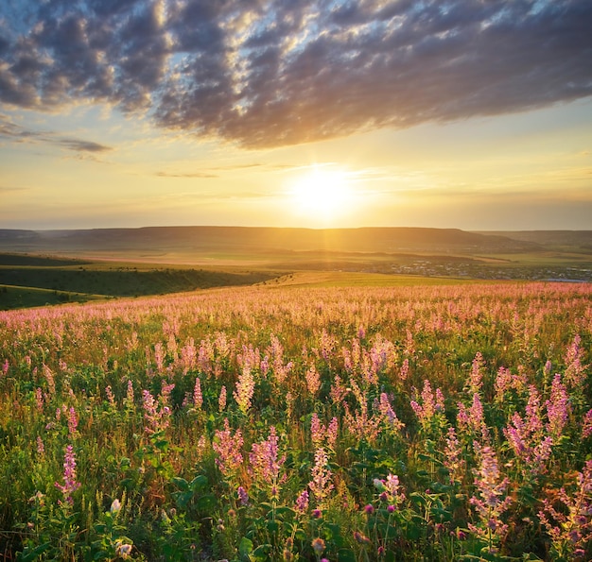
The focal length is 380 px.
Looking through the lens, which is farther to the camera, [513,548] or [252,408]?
[252,408]

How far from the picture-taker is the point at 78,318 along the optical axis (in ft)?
51.1

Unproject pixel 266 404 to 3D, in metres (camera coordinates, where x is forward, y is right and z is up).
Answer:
(6.09, -0.48, -1.99)

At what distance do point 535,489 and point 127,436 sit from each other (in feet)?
15.1

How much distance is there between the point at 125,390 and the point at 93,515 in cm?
372

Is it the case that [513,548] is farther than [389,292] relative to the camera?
No

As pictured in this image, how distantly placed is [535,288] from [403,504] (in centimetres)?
2267

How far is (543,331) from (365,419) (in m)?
8.21

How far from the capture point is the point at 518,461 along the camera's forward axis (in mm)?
3574

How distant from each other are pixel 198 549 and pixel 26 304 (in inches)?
2178

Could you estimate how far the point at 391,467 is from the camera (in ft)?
11.9

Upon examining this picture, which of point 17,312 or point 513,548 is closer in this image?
point 513,548

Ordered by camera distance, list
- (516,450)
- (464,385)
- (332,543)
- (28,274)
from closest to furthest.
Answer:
(332,543), (516,450), (464,385), (28,274)

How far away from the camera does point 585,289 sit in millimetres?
22344

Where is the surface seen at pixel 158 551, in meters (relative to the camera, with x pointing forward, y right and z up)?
(2.99, -1.09, -2.13)

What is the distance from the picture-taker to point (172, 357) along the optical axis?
841 cm

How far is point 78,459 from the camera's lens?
3.99m

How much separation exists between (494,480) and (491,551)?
465 mm

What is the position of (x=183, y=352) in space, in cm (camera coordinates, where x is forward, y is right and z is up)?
(757, -224, -143)

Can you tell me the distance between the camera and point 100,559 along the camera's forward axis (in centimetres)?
274

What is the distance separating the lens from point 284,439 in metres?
4.00

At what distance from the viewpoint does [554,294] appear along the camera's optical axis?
1947 cm

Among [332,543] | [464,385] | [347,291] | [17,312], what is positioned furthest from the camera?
[347,291]
